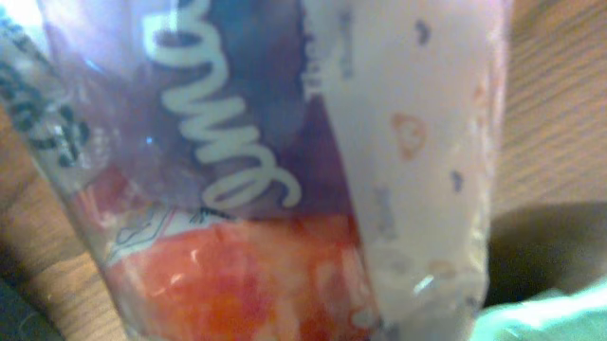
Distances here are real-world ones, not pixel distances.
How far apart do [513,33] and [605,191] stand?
0.207ft

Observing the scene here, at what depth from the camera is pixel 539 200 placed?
0.107m

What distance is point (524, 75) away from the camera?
0.095 meters

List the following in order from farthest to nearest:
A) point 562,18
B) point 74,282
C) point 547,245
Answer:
point 74,282 → point 547,245 → point 562,18

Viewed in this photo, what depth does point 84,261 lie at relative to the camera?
14.0cm

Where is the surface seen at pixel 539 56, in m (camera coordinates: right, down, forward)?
(0.072, -0.034, 0.092)

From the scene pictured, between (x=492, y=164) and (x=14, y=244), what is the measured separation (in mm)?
205

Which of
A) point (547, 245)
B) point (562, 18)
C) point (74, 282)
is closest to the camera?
point (562, 18)

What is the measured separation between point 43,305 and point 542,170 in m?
0.226

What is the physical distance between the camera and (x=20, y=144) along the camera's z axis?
12.4cm

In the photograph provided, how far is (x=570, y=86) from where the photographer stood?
0.094 meters

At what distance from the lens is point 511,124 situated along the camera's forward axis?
0.327ft

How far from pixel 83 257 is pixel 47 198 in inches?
1.20

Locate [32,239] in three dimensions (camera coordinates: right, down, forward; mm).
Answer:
(-122, 32, 139)

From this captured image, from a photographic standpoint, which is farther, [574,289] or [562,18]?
[574,289]

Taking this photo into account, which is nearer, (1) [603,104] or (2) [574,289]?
(1) [603,104]

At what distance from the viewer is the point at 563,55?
0.301ft

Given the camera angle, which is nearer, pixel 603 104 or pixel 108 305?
pixel 603 104

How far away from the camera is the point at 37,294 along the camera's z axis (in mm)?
150

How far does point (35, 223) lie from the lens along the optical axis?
0.136 m

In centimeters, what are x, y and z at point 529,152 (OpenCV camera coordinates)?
(7.6, -0.6, 10.2)

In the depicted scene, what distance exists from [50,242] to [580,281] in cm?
22.0
